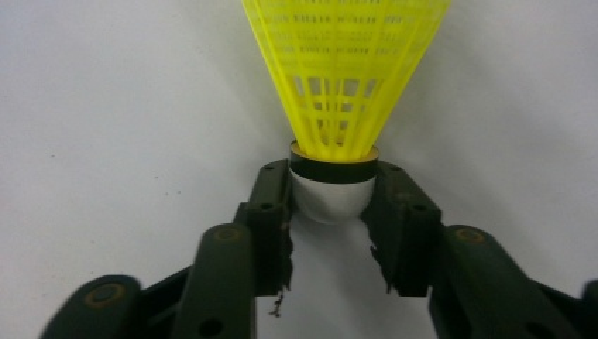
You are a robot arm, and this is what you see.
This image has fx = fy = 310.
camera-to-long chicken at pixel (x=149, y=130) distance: Not found.
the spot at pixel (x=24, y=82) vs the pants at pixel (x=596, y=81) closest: Not in frame.
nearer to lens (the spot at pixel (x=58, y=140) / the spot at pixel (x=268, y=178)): The spot at pixel (x=268, y=178).
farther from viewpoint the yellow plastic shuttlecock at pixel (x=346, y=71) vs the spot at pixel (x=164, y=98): The spot at pixel (x=164, y=98).
